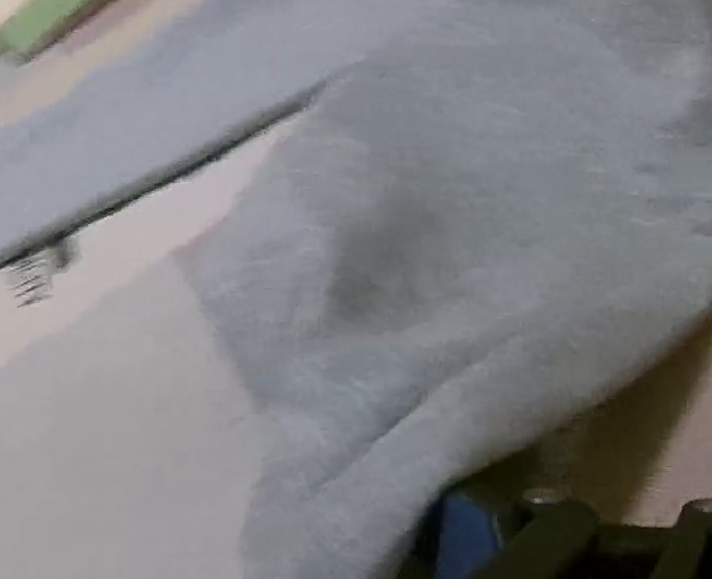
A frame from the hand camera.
The distance from the camera to the point at (41, 162) is 42.7 cm.
From the camera's viewpoint, the closer of the point at (150, 49) and the point at (176, 248) is the point at (176, 248).
Seen from the camera, the point at (167, 511) lies at a depth of 21.4 cm.
Along the camera's viewing axis, the point at (204, 442) is 22.9 cm out.
In this photo, of the point at (33, 560) and the point at (582, 381), the more distant one is the point at (33, 560).
